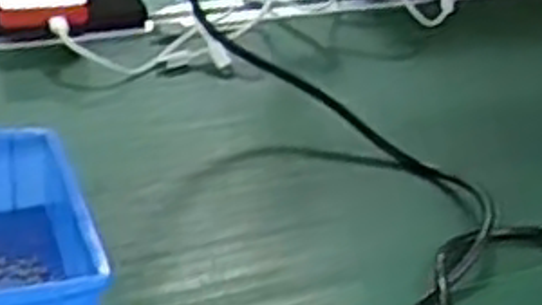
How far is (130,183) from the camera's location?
0.779 metres

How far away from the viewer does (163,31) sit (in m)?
0.885

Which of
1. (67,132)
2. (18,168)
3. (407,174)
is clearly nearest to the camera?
(18,168)

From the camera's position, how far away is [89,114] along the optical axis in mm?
822

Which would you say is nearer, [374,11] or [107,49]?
[107,49]

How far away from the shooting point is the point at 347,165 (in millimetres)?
729

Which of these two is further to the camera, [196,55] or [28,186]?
[196,55]

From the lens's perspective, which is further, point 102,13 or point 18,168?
point 102,13

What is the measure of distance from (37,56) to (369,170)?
11.02 inches

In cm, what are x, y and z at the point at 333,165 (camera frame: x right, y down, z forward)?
(4.1, 0.8, 73.2)

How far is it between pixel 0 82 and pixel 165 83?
0.394ft

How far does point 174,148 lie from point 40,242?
18.6 cm

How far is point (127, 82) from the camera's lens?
84.5cm

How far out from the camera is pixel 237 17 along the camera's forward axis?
2.868 feet

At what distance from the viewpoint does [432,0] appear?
1008 millimetres

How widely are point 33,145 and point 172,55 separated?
0.232 metres

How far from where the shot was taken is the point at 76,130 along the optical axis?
81.2 centimetres

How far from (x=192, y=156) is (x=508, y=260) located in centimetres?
24.2

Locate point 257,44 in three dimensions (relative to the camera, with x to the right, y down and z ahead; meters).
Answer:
(-0.011, -0.090, 0.923)

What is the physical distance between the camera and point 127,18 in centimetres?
91.2

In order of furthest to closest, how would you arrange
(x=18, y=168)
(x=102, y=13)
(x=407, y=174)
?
(x=102, y=13) > (x=407, y=174) > (x=18, y=168)

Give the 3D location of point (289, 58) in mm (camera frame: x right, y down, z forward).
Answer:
(16, -78, 918)
